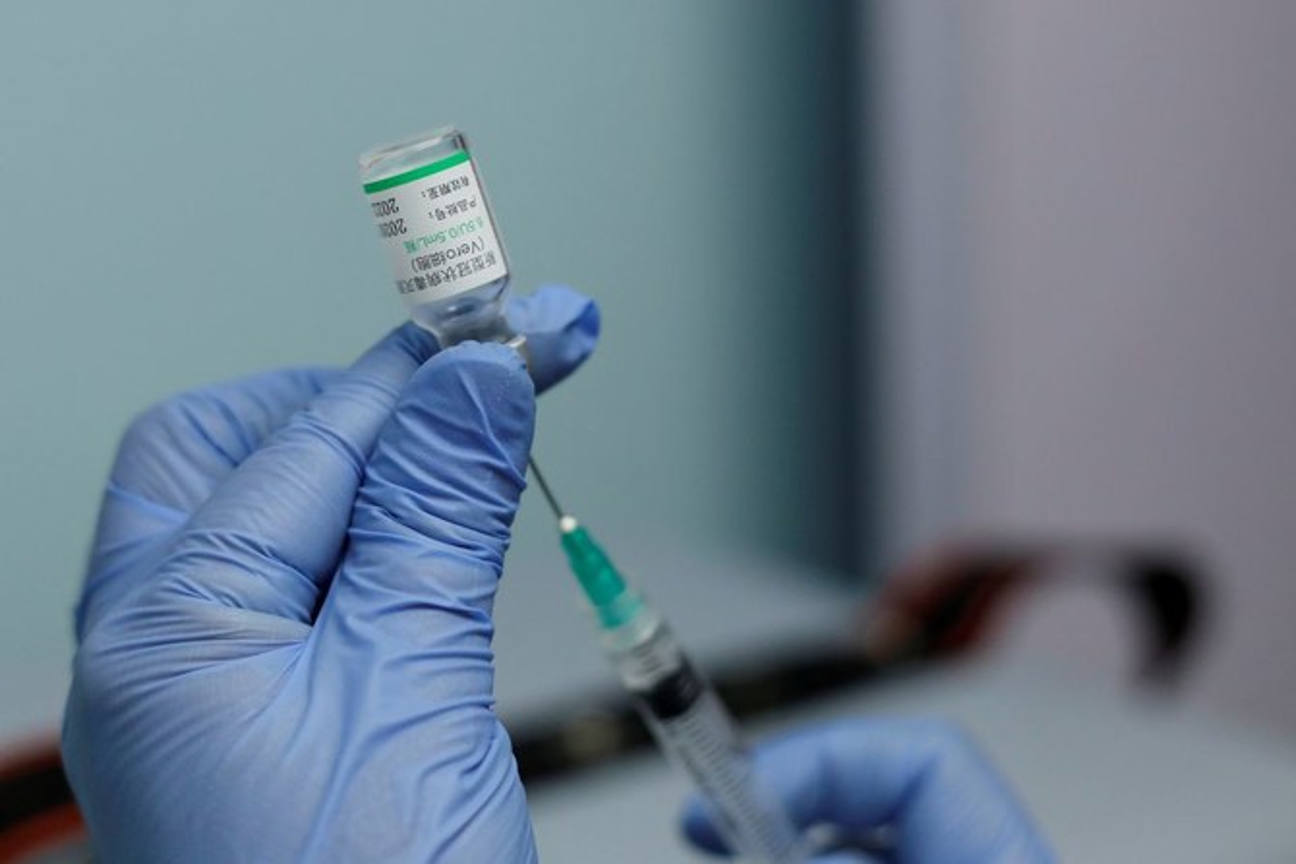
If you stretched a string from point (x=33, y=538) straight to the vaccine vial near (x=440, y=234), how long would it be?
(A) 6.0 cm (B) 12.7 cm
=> B
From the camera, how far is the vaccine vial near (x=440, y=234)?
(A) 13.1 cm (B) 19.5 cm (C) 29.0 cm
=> C
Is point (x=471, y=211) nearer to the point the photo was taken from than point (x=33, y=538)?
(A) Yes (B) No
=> A
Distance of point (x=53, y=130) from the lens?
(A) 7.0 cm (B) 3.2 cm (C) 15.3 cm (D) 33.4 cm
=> D
